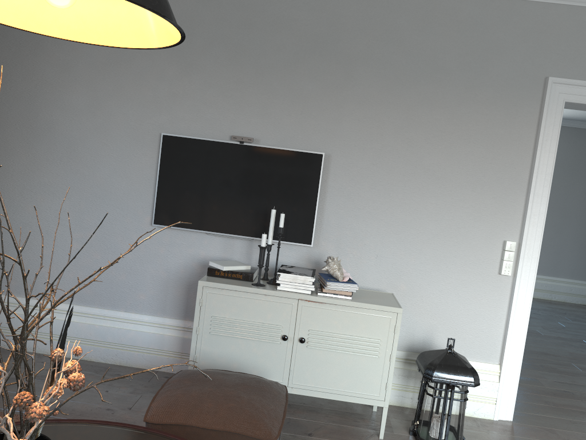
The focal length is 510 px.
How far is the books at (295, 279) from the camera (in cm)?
298.5
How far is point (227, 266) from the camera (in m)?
3.077
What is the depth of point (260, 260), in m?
2.882
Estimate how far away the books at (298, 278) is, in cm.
298.8
